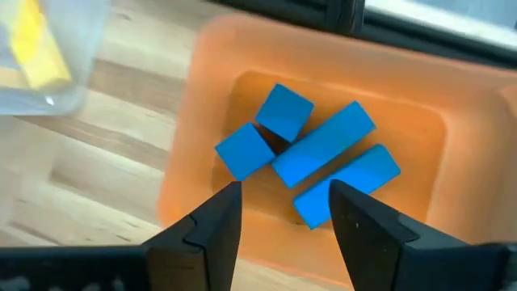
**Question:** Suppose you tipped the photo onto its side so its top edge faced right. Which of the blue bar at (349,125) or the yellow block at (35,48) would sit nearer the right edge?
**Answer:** the yellow block

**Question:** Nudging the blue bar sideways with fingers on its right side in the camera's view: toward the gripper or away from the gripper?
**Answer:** toward the gripper

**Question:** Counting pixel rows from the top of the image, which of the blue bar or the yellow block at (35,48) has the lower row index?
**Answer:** the yellow block

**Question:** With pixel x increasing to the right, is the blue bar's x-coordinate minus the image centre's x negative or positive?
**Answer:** positive

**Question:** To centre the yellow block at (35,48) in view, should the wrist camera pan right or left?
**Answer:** left

